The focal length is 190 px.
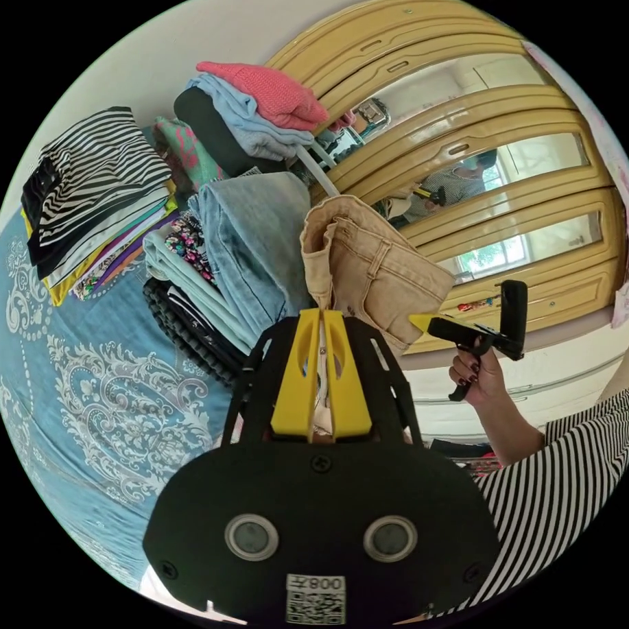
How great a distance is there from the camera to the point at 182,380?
615mm

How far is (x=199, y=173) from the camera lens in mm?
508

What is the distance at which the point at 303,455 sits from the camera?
0.05 metres

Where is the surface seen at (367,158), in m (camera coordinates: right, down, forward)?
(0.240, -0.734, 0.709)

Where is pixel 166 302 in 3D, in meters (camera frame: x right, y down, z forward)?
(-0.468, -0.038, 0.506)

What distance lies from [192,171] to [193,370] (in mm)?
741

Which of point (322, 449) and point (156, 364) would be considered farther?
point (156, 364)

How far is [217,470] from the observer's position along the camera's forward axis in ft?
0.14

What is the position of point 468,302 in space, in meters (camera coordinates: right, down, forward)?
(0.725, -0.058, 0.736)

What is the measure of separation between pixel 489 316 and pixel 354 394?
0.99m

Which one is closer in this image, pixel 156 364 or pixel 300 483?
pixel 300 483

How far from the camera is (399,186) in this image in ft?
2.40

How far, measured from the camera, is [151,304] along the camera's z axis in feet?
1.66

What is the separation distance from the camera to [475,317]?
72.8cm

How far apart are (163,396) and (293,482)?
818 millimetres

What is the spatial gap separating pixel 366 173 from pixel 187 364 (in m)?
1.14

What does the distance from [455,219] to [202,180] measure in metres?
1.00

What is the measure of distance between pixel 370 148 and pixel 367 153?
0.106ft

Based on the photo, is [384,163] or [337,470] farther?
[384,163]

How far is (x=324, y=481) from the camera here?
0.04 meters

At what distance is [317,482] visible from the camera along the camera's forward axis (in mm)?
41
